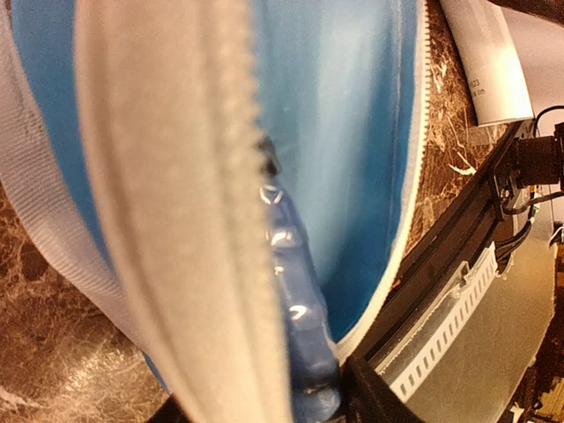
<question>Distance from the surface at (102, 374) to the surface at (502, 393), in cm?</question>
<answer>58.9 cm</answer>
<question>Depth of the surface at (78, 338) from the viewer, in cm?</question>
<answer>11.5 cm</answer>
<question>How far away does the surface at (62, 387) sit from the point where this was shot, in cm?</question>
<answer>10.8 cm</answer>
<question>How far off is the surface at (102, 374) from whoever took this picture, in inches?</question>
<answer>4.7 in</answer>
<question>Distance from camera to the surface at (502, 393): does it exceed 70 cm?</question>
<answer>No</answer>
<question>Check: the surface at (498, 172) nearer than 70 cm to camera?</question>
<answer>Yes</answer>
